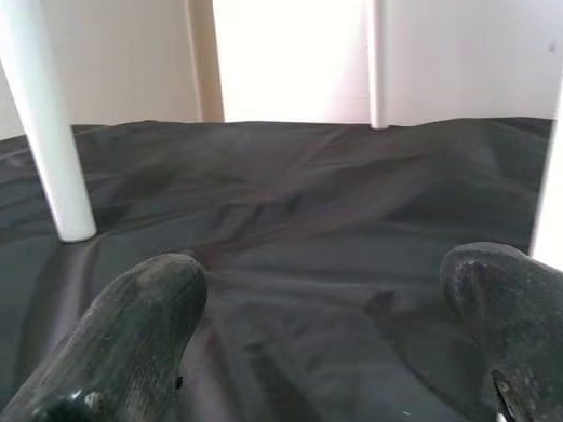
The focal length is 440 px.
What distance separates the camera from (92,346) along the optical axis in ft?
0.21

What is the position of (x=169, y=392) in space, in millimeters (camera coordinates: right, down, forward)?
(-20, 31, 76)

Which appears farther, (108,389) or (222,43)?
(222,43)

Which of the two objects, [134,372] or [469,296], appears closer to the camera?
[134,372]

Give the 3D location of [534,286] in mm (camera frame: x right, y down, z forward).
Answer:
(42, 13, 72)

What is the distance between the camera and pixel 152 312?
2.91 inches

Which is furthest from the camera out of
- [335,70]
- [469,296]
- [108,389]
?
[335,70]

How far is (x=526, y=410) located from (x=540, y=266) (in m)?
0.03

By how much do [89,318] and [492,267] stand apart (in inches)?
2.82

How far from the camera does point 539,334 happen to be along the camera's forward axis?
6.8cm

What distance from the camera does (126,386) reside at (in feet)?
0.21

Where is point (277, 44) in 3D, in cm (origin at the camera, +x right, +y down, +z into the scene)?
(-0.9, -32.2, 86.3)

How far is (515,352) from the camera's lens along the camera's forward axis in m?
0.07

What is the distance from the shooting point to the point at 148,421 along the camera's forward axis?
0.221ft

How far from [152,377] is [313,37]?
84.9 centimetres

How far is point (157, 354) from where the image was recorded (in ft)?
0.23

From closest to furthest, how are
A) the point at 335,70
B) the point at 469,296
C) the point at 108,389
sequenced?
the point at 108,389 < the point at 469,296 < the point at 335,70

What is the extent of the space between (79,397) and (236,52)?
2.946ft

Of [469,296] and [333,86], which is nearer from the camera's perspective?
[469,296]

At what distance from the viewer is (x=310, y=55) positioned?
2.777ft

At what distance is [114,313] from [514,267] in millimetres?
70

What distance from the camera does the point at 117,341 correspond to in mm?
65
